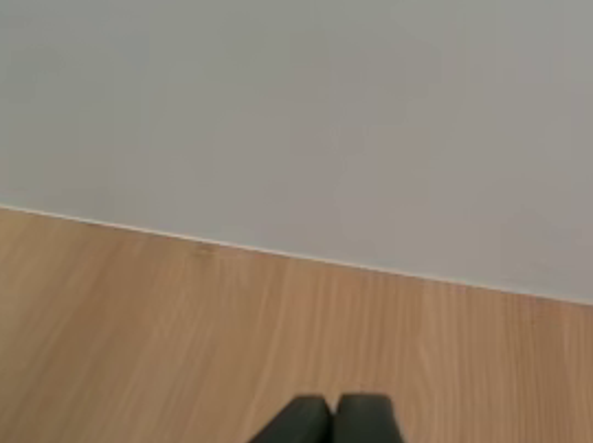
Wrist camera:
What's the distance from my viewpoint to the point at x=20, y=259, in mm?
I'd estimate 503 millimetres.
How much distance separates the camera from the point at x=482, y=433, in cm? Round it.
That's 42 centimetres.
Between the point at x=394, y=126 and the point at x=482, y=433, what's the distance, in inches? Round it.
Just about 7 inches.
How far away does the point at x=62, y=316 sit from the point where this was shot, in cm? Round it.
Maybe 47 centimetres.
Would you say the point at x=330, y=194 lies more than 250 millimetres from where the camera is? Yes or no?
yes
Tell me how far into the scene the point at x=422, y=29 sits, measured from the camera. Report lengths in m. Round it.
Maybe 0.42 metres.
